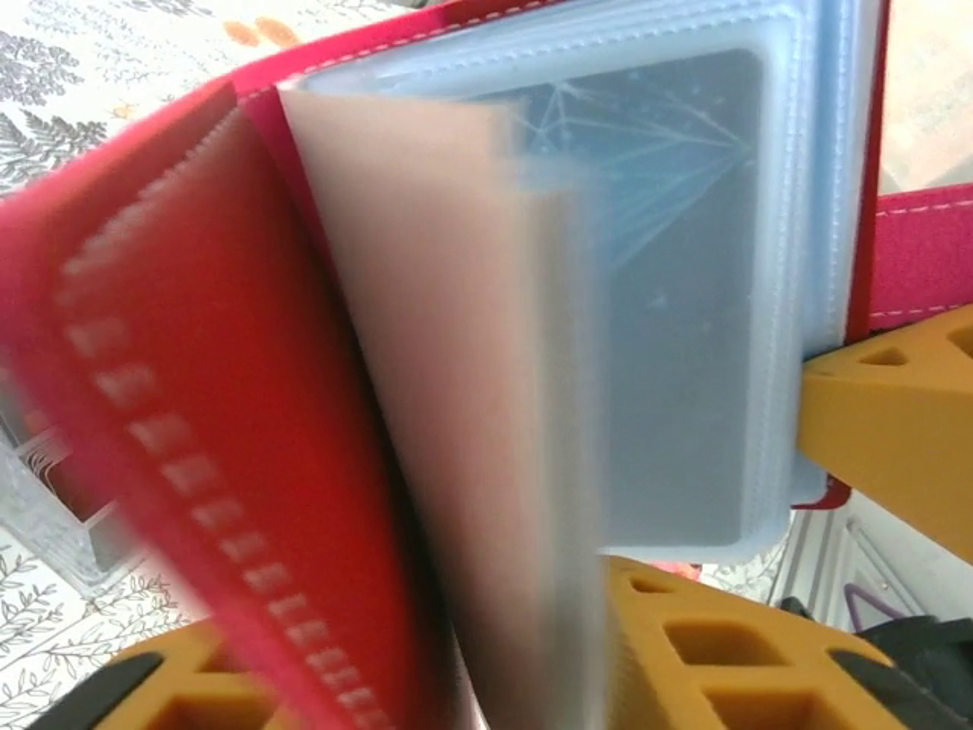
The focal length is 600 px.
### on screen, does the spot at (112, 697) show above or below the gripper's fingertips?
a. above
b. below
b. below

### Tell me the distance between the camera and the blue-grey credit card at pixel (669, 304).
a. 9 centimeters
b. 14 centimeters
a. 9 centimeters

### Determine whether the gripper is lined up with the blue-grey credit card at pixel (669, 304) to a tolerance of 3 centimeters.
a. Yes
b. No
b. No

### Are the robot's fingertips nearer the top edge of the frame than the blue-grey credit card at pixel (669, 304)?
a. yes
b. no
b. no

